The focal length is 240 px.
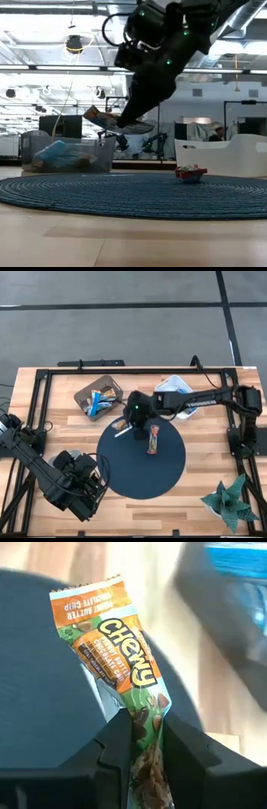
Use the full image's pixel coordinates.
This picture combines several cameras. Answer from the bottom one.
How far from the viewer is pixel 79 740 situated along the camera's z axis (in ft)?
0.614

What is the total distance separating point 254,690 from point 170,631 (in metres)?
0.092

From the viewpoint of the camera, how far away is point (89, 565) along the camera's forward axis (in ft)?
0.785

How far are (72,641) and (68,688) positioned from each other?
0.104 meters

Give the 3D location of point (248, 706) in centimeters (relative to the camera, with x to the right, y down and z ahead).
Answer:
(10.4, 2.8, 22.3)

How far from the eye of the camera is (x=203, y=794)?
6.1 cm

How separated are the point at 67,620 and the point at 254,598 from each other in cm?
18.4

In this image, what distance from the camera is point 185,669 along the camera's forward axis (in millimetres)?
223

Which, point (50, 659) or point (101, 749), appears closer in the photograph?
point (101, 749)

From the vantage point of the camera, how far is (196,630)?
237 mm

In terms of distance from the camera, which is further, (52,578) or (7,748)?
(52,578)

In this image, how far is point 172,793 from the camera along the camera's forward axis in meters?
0.085

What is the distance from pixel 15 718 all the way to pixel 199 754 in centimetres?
16.2

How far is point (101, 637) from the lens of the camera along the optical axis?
0.328 ft

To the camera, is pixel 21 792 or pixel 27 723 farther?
pixel 27 723

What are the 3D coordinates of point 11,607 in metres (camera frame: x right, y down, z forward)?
(-0.110, -0.061, 0.211)

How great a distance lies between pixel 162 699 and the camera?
0.318ft

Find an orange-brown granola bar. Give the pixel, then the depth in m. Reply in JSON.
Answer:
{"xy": [108, 635], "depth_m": 0.100}
